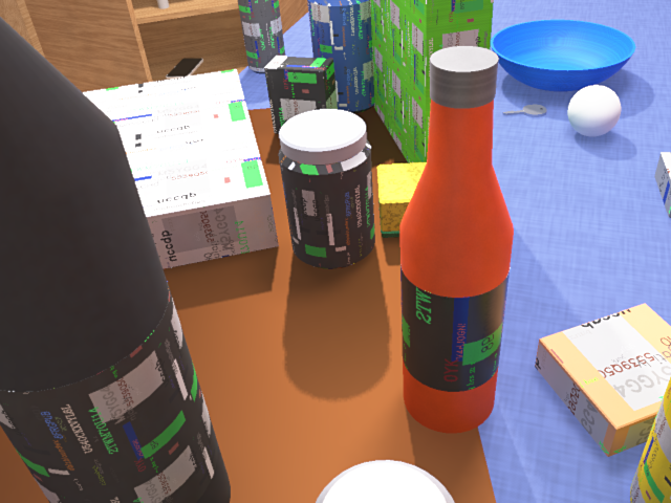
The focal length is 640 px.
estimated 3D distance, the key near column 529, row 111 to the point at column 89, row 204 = 61.0 centimeters.
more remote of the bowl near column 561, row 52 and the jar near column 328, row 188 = The bowl.
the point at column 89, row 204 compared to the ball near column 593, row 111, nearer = The point at column 89, row 204.
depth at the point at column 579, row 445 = 38.8 centimeters.
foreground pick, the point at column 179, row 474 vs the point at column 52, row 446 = The point at column 52, row 446.
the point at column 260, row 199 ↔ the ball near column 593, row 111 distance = 35.7 centimeters.
